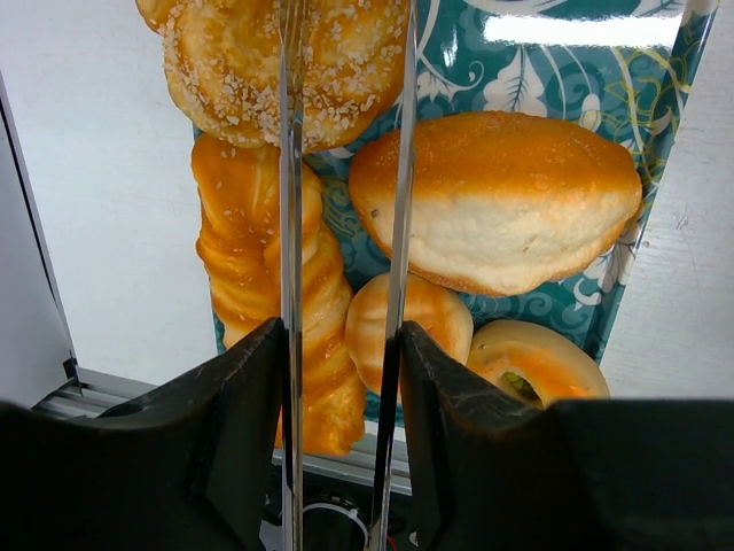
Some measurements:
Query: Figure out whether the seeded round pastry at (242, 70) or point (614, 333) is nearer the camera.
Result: The seeded round pastry at (242, 70).
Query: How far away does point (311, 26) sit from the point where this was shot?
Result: Approx. 180 millimeters.
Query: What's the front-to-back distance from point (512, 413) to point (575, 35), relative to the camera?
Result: Approx. 151 millimeters.
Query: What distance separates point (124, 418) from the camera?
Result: Approx. 68 millimeters.
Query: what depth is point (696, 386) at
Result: Approx. 286 millimeters.
